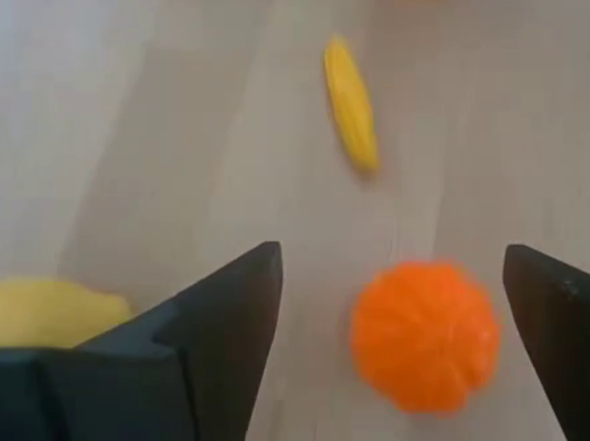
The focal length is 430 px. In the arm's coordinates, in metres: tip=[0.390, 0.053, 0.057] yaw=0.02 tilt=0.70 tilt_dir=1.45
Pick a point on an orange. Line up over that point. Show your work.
Orange: pixel (427, 335)
Spot straight below the gripper: (365, 293)
Offset right in the image ≈ 0.018 m
Offset up in the image ≈ -0.014 m
Image right, in the arm's axes = (cos(yaw), sin(yaw)) = (cos(0.02), sin(0.02)) = (1.000, 0.020)
Image up, in the arm's axes = (-sin(yaw), cos(yaw)) = (-0.020, 1.000)
Move = offset right × image right + offset up × image up = 0.018 × (1.000, 0.020) + (-0.014) × (-0.020, 1.000) = (0.018, -0.014) m
Goal = tip + move = (0.390, 0.053) + (0.018, -0.014) = (0.408, 0.039) m
Distance to move = √(0.018² + (-0.014)²) = 0.023 m
Lined up before moving (within 0.02 m)? 0.023 ≥ 0.02, so no
